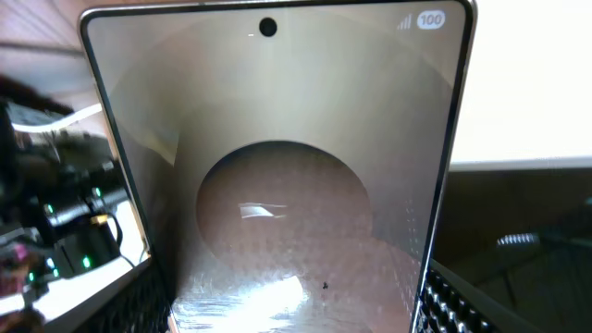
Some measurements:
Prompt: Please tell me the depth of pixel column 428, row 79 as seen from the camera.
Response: 0.065 m

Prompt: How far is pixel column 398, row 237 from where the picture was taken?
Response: 0.083 m

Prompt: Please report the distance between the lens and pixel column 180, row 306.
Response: 0.097 m

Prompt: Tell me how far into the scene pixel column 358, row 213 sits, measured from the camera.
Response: 0.081 m

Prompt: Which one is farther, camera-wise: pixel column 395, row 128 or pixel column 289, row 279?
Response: Pixel column 289, row 279

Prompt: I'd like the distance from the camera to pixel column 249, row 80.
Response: 0.068 m

